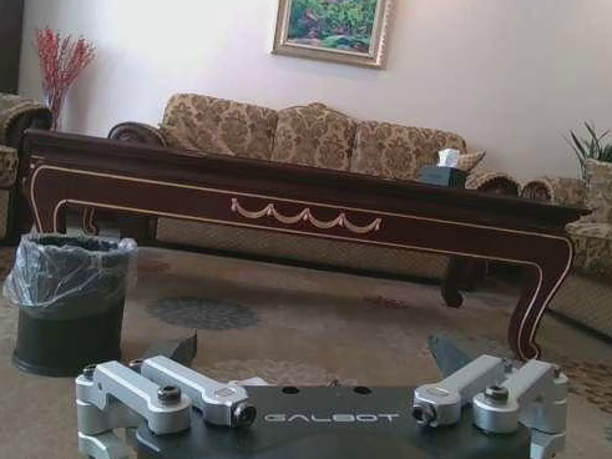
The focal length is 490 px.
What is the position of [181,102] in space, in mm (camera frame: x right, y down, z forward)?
(-812, -824, 3141)

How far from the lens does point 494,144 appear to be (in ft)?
11.545

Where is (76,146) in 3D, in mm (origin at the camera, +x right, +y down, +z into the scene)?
(-658, -238, 1371)

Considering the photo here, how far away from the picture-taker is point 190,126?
2.701m

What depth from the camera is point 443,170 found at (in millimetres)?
1758

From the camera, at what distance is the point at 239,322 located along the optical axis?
151.3cm

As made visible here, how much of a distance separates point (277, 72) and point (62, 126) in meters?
1.521

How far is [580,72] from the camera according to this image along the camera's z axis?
3.501 m

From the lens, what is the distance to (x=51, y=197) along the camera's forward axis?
4.617ft

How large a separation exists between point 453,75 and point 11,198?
9.432 feet

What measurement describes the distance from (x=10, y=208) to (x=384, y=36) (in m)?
2.599

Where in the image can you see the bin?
(69, 303)

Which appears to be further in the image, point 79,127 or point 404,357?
point 79,127

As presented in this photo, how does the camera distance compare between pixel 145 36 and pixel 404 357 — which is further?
pixel 145 36

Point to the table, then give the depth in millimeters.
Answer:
[297,197], 1435 millimeters

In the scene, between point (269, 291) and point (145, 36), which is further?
point (145, 36)

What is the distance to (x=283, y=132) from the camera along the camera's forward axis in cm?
319.0

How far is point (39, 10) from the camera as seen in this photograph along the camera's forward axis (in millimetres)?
3313

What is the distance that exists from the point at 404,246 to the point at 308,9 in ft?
8.193
